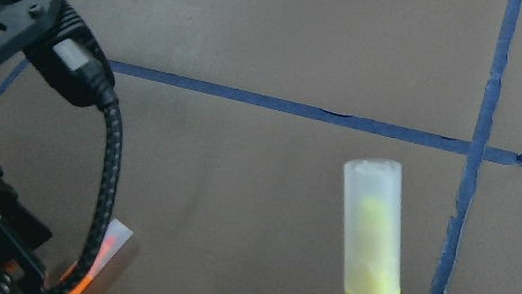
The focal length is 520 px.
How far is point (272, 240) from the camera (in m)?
0.32
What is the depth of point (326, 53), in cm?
40.2
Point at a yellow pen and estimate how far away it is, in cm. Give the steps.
Pixel: (373, 181)
Endpoints: (344, 258), (399, 258)
Apparent size = 399 - 344 = 55 px
Real size: about 1.6 cm
Depth = focal length * real size / apparent size = 520 * 1.6 / 55 = 15.1 cm
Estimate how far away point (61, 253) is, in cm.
34.0
